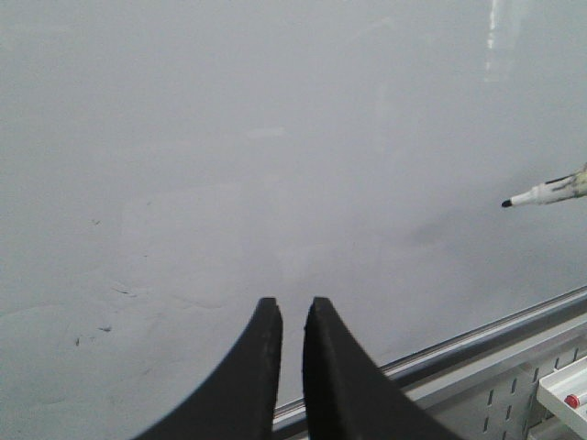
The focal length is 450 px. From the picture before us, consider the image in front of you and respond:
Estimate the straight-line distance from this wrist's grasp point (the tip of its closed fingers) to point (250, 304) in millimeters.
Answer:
228

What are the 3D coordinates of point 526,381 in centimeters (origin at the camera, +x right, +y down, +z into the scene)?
(29.5, 22.9, 58.0)

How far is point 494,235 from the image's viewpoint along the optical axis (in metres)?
0.444

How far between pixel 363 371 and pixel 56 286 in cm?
24.6

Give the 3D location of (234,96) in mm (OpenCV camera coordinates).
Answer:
(-38, -67, 288)

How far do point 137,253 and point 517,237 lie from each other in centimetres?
37.0

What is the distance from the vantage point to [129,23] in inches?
9.90

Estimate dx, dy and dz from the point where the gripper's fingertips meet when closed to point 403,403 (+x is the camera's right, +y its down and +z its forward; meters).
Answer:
(0.017, -0.002, -0.045)

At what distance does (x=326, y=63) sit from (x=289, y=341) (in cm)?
21.6

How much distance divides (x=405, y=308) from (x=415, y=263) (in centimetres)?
4.5

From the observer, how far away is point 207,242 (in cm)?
30.7

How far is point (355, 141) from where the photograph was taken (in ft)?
1.111

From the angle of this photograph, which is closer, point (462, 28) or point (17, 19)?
point (17, 19)

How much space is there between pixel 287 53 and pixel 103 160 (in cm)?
13.3

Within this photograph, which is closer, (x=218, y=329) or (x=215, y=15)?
(x=215, y=15)

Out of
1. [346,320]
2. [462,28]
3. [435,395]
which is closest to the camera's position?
[462,28]

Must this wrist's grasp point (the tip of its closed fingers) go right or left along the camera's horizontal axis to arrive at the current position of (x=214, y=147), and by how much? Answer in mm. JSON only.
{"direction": "left", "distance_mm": 51}

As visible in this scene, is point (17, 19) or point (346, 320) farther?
point (346, 320)

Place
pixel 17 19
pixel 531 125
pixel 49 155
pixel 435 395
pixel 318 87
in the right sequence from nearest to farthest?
1. pixel 17 19
2. pixel 49 155
3. pixel 318 87
4. pixel 531 125
5. pixel 435 395

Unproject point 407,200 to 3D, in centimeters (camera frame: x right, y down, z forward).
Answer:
(9.5, -0.1, 37.8)

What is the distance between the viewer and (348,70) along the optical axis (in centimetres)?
32.0

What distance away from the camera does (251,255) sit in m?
0.325

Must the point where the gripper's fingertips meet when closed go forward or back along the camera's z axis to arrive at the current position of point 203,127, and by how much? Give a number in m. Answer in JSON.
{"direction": "forward", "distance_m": 0.168}

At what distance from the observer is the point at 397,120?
351mm

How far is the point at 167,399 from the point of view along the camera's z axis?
329mm

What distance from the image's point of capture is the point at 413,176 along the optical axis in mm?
373

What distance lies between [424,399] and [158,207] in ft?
1.122
